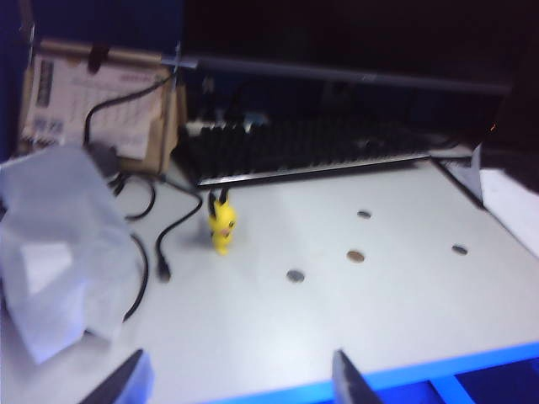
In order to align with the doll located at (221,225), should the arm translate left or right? left
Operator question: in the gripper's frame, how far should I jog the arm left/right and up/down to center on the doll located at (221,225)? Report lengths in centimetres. left by 5.0 centimetres and down by 13.1 centimetres
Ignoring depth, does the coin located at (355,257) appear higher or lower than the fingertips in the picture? higher
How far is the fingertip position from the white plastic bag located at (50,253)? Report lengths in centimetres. 30.4 centimetres
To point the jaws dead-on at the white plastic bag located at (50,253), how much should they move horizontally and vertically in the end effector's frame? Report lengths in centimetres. left by 18.9 centimetres and down by 12.2 centimetres
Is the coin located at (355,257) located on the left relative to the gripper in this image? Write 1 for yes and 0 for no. 0
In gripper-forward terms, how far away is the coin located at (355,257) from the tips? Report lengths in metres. 0.290 metres
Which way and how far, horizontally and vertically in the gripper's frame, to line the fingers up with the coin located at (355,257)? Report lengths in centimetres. right by 9.7 centimetres and down by 18.8 centimetres
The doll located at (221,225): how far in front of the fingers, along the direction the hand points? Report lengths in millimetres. 266 millimetres
